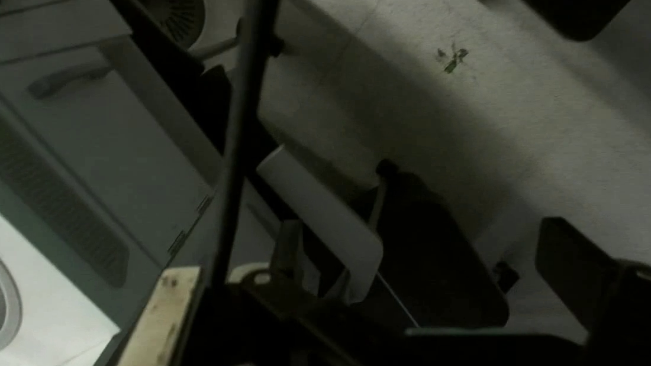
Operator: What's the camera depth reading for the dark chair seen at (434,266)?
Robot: 103 cm
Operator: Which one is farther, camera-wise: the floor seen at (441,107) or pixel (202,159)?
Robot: the floor seen at (441,107)
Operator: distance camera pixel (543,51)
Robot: 107 cm
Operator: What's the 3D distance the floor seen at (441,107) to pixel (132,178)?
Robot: 89 cm
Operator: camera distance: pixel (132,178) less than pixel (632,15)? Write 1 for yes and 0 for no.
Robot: 1
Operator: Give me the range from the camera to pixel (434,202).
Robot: 98 cm
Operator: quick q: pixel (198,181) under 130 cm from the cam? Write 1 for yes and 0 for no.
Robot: 1
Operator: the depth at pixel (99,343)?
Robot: 38 cm
